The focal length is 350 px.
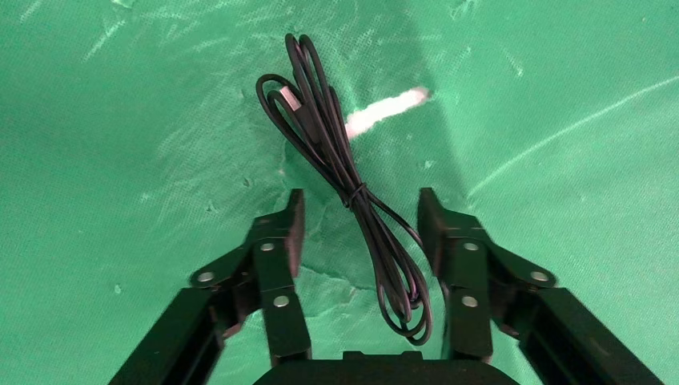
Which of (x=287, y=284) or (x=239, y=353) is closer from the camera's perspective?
(x=287, y=284)

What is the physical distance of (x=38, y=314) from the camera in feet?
0.51

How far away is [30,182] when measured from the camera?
0.489 feet

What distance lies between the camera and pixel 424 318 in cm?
16.8

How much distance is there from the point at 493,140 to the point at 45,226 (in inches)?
8.20

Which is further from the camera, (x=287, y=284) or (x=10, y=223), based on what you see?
(x=10, y=223)

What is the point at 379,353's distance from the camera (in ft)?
0.57

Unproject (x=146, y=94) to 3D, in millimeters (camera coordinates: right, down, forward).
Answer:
(-85, -44, 151)

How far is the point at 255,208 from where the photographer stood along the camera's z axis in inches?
6.35

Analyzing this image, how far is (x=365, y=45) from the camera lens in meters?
0.16

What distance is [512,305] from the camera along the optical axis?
107 mm

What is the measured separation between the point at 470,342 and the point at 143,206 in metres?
0.14

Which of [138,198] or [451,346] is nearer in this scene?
[451,346]

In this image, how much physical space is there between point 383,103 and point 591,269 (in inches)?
5.46

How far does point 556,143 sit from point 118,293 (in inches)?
8.68

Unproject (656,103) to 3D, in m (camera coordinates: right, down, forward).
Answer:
(0.157, -0.046, 0.172)

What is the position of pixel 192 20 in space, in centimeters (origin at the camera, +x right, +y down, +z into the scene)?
(-6.4, -7.6, 14.9)

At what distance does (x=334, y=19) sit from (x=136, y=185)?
11.5 cm

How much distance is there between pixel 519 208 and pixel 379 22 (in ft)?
0.37

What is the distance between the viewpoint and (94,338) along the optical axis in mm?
160

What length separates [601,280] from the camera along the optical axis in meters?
0.18
